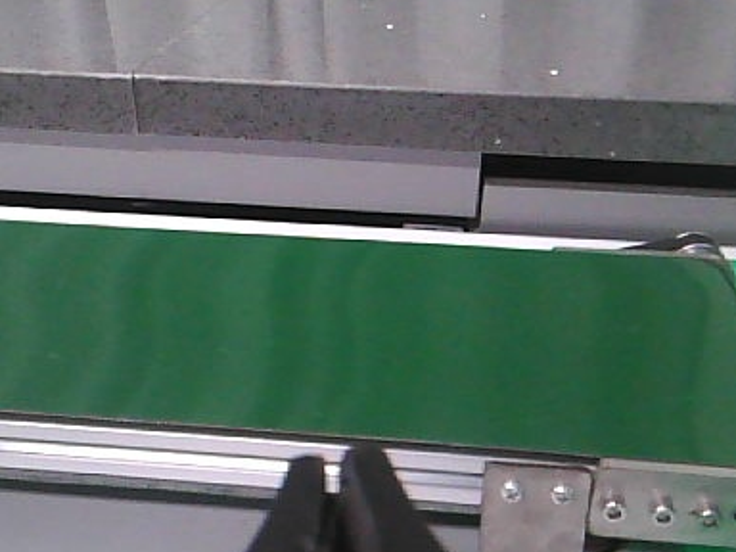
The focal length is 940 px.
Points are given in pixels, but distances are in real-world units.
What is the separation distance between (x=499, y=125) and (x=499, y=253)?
16.4 cm

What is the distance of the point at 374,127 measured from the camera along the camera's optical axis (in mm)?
579

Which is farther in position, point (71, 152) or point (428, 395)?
point (71, 152)

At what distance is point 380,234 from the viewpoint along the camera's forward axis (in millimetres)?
609

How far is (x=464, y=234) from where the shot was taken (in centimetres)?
61.3

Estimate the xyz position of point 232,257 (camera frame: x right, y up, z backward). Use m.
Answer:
(-0.061, 0.008, -0.420)

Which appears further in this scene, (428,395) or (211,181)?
(211,181)

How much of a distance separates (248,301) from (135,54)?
11.87 inches

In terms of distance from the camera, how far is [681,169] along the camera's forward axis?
0.600 m

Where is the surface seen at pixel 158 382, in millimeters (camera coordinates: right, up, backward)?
(-74, -38, -332)

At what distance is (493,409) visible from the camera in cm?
32.5

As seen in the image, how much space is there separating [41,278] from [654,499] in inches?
10.13

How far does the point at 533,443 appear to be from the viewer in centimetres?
30.8

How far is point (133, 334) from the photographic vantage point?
361 millimetres

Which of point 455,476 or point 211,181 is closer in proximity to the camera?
point 455,476

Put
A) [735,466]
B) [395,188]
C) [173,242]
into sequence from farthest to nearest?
[395,188] > [173,242] > [735,466]

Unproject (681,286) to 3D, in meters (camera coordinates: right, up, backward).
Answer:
(0.133, -0.004, -0.408)

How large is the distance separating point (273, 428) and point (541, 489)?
8.8cm

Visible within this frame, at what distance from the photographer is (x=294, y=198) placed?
0.624 metres

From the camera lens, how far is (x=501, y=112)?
0.568 meters

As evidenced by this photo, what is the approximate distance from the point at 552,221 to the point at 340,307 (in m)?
0.273

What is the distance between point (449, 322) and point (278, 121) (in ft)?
0.827

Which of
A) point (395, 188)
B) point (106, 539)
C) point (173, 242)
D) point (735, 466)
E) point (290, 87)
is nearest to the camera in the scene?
point (735, 466)
